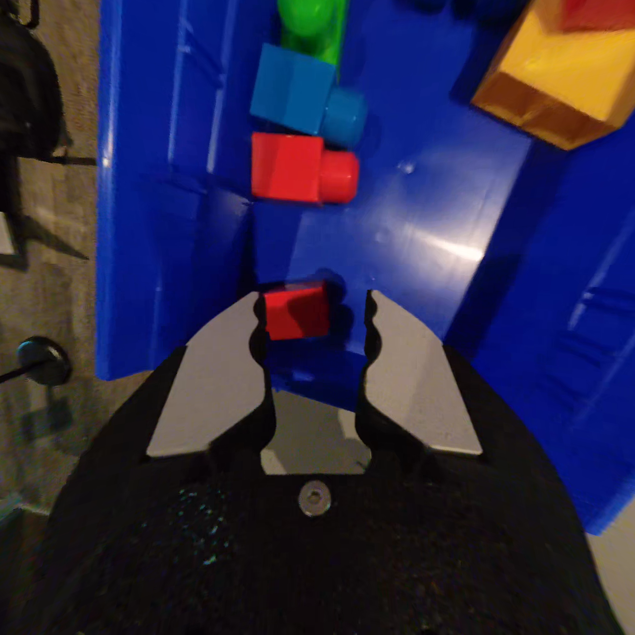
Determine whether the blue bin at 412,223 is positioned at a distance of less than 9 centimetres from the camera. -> No
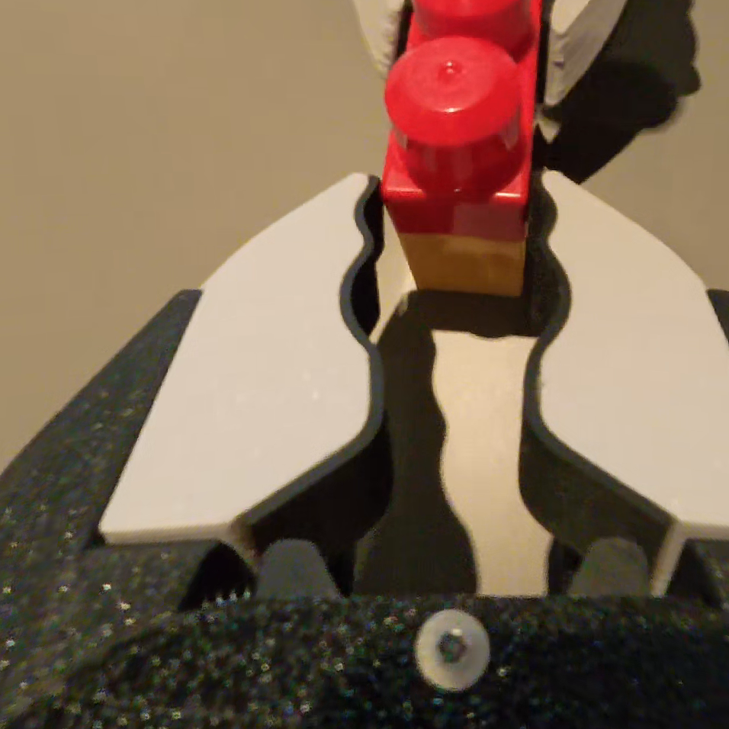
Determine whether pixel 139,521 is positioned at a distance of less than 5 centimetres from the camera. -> No
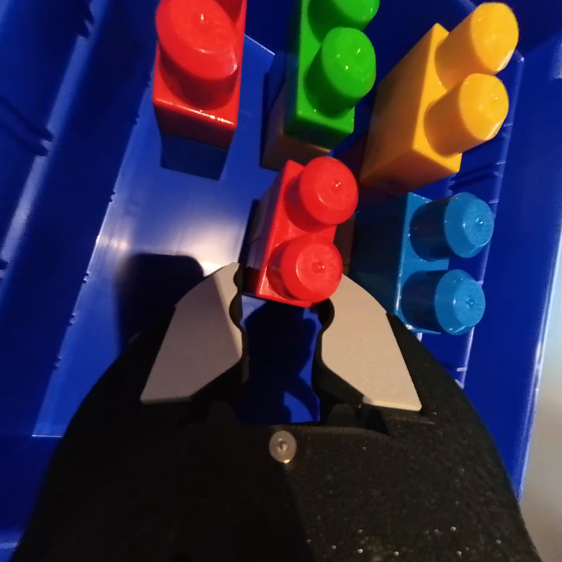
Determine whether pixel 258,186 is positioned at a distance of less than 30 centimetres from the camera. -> Yes
